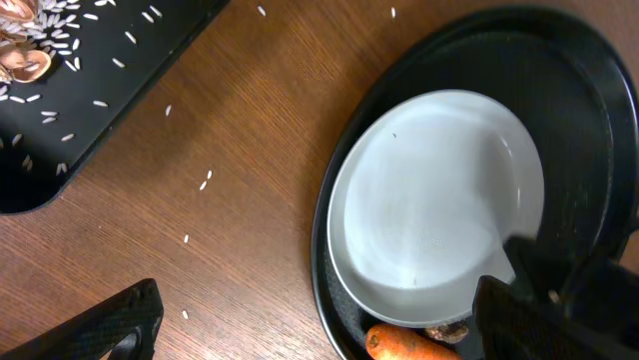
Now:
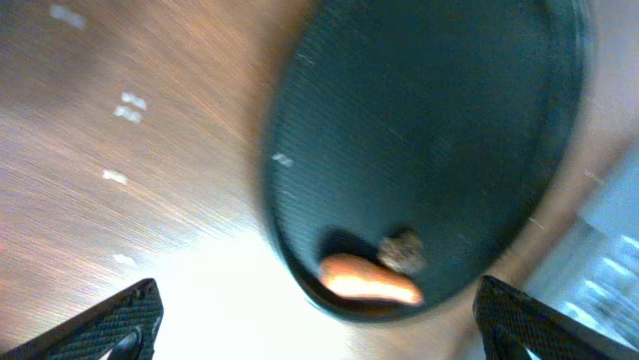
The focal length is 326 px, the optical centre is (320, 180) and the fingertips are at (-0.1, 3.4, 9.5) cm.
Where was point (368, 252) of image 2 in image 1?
[416, 327]
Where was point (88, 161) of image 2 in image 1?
[167, 226]
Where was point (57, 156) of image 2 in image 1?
[145, 222]
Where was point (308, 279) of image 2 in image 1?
[349, 344]
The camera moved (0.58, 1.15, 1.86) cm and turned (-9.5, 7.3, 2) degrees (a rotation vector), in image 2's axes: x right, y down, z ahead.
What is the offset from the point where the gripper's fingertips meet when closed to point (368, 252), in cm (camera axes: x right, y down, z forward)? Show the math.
Match in image 1: (416, 327)
Lens distortion: small
Corrected for the turn = (416, 327) rotated by (9.5, -7.3, -2) degrees = (372, 260)
Disparity in y = 260 - 252 = 8 px, too small to triangulate
Estimated depth ≈ 30.8 cm
Right of the camera = (x - centre x) × depth / focal length = (368 - 320) × 30.8 / 326 = 4.5 cm
Down from the camera = (y - centre y) × depth / focal length = (252 - 180) × 30.8 / 326 = 6.8 cm
From the fingertips = (right, down, depth) - fingertips = (4.5, 6.8, 30.8) - (-0.1, 3.4, 9.5) = (4.6, 3.4, 21.3) cm
Between the fingers? no
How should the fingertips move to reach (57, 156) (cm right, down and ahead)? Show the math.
Match in image 1: (145, 222)
Lens distortion: small
Corrected for the turn = (145, 222) rotated by (9.5, -7.3, -2) degrees = (90, 176)
Disparity in x = 90 - 57 = 33 px
Pixels from centre = 90 - 320 = -230 px
Depth = (focal length × move right - pixels from centre × move ahead) / disparity = (326 × 0.58 - (-230) × 1.86) / 33 = (189.08 - (-427.8)) / 33 = 616.88 / 33 = 18.7 cm
Right of the camera ≈ -15.4 cm
Down from the camera ≈ -1.4 cm
From the fingertips = (right, down, depth) - fingertips = (-15.4, -1.4, 18.7) - (-0.1, 3.4, 9.5) = (-15.3, -4.8, 9.2) cm
Between the fingers? no
